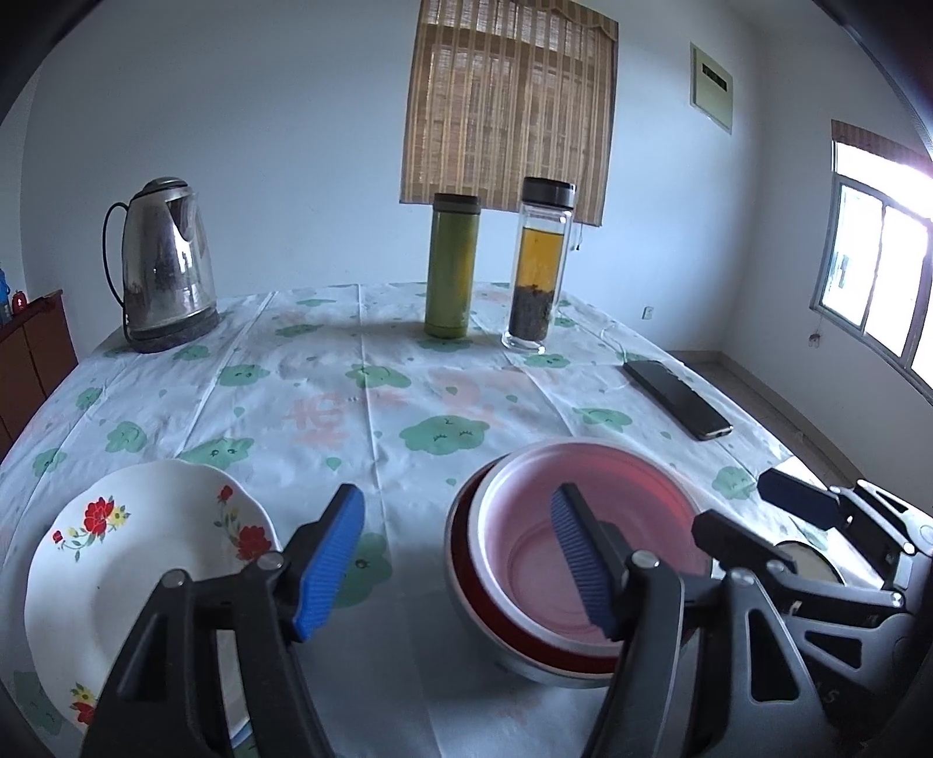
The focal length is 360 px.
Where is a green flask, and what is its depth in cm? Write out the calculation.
Pixel: (452, 266)
Endpoints: (428, 264), (474, 269)
Size in pixels = sqrt((474 - 428)**2 + (269 - 264)**2) = 46 px
Physical size ~ 5.7 cm
Depth = focal length * physical size / size in pixels = 360 * 5.7 / 46 = 44.6 cm
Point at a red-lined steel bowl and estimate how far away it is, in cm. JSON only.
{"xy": [496, 630], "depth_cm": 10.5}
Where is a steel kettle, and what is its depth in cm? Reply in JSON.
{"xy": [166, 269], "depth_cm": 35.1}
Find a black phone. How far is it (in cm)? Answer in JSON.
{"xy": [677, 400], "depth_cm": 36.4}
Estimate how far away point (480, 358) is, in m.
0.41
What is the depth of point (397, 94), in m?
1.19
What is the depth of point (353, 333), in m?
0.44
